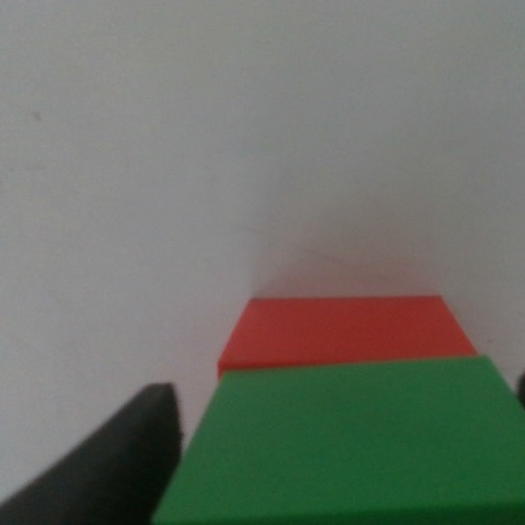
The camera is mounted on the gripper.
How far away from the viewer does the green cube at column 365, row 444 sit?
approx. 4 inches
